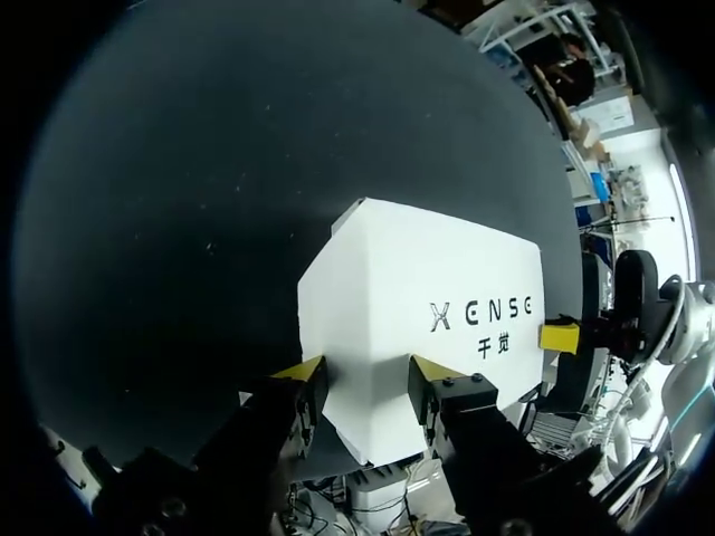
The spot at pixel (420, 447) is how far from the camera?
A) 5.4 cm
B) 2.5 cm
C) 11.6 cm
C
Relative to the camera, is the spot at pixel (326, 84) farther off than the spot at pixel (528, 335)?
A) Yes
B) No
B
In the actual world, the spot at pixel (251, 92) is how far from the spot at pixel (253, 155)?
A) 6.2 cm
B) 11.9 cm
A
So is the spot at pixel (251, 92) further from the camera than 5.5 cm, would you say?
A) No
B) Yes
B
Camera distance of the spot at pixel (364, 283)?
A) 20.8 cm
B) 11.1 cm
B
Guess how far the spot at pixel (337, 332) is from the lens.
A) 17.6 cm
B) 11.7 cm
B
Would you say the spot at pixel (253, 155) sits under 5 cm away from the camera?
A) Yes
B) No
B
